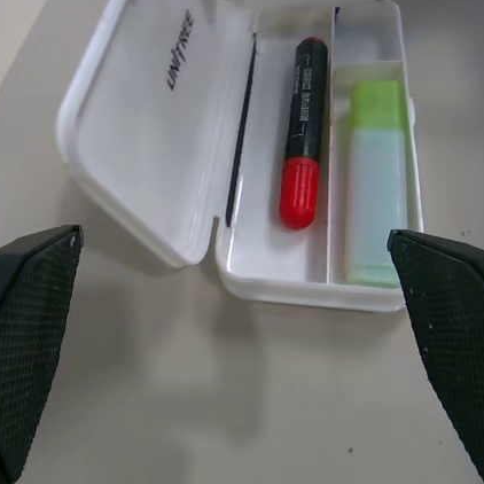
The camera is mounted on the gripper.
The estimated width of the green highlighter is 0.024 meters.
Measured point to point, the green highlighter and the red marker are 0.041 meters apart.
